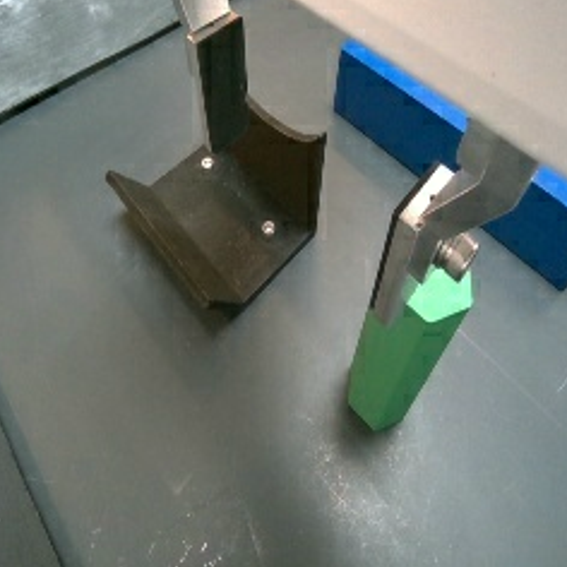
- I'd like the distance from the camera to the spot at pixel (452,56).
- 6.7 centimetres.
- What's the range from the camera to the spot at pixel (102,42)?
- 38.8 centimetres.
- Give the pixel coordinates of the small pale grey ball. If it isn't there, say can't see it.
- can't see it
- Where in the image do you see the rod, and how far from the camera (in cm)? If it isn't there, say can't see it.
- (402,366), 17.8 centimetres
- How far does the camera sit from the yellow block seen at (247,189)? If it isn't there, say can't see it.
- can't see it
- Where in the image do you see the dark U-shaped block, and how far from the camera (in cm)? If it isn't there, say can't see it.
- (222,212), 29.9 centimetres
